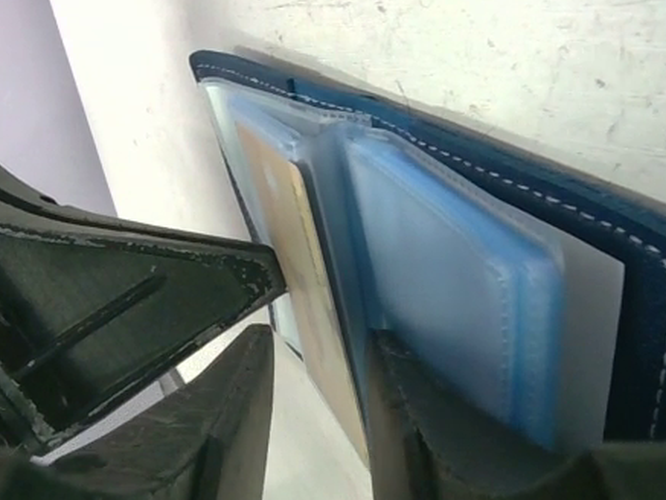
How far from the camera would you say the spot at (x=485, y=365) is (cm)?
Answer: 10.8
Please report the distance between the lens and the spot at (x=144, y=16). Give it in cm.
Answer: 28.5
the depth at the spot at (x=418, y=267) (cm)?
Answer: 12.2
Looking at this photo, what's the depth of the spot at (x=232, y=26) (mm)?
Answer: 192
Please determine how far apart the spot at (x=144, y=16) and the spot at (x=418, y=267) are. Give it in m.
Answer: 0.216
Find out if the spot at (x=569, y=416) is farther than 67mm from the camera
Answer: yep
